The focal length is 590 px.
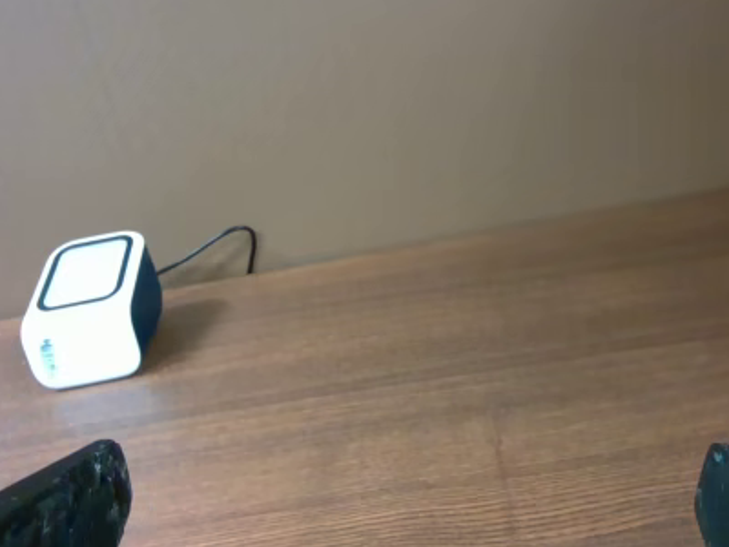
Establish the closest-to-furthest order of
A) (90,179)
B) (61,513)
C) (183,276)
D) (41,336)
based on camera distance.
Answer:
(61,513) < (41,336) < (90,179) < (183,276)

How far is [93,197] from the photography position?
622mm

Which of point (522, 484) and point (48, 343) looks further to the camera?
point (48, 343)

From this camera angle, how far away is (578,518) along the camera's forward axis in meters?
0.296

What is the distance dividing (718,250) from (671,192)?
13.4cm

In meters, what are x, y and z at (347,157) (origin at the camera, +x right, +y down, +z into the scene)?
(-0.016, -0.118, 0.601)

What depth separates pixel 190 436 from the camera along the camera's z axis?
42.4 centimetres

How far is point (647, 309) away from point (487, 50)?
0.285 meters

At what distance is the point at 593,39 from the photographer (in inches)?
21.59

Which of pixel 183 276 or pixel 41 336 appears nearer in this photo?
pixel 41 336

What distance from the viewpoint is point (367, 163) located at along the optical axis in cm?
60.4

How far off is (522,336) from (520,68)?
276 millimetres

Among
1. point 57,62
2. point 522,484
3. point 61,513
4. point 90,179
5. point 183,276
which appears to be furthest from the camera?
point 183,276

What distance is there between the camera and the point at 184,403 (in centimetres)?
45.9

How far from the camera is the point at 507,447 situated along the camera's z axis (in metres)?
0.350

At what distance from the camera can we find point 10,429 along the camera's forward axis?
47.9cm

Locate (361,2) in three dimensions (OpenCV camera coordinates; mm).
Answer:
(-2, -249, 537)

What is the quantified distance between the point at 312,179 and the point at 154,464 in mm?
316

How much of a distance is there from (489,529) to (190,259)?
0.453 metres

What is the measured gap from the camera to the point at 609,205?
0.622 metres

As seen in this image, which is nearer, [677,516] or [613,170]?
[677,516]

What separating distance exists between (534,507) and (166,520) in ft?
0.690

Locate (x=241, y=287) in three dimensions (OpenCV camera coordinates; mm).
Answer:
(-126, 14, 628)
